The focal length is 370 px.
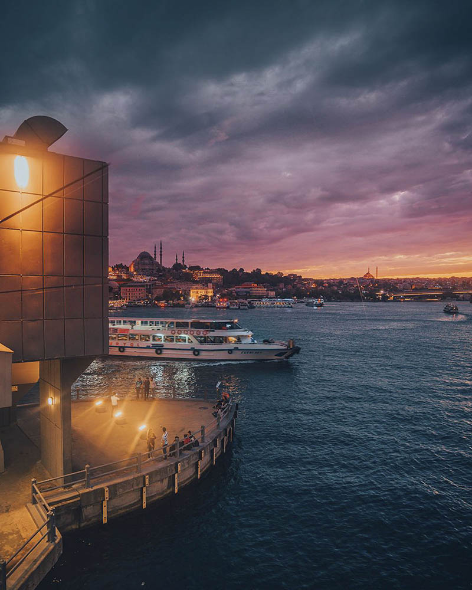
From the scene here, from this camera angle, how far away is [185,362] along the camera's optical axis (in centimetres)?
5672

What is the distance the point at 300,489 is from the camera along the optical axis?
65.9 feet

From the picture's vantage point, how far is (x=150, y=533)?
50.8 ft

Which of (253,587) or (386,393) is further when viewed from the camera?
(386,393)

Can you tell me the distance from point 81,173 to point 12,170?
2.42 meters

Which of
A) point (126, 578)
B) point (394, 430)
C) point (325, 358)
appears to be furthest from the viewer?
point (325, 358)

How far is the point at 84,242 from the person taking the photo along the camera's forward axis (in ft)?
50.0

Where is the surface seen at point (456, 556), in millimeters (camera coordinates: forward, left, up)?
(15219, -9152, -10839)

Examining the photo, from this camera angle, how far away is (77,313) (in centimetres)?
1514

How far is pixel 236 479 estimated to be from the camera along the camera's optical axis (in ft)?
68.1

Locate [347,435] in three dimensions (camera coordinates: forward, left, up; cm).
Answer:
(2805, -849, -1074)

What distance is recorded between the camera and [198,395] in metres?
38.8

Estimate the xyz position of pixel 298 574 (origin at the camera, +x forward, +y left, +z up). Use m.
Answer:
(14.09, -2.41, -10.72)

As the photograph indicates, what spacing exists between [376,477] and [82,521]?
53.0 feet

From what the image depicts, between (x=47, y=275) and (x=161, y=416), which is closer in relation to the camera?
(x=47, y=275)

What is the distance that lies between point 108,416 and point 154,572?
10917 millimetres

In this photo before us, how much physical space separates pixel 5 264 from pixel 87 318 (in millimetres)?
3605

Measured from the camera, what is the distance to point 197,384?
43344 mm

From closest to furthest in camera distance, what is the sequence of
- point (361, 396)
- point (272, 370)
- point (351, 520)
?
point (351, 520), point (361, 396), point (272, 370)

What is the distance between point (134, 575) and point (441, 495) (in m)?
16.2

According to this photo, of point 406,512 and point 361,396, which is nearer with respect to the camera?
point 406,512

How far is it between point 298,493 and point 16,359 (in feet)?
50.7

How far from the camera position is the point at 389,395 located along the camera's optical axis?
1570 inches
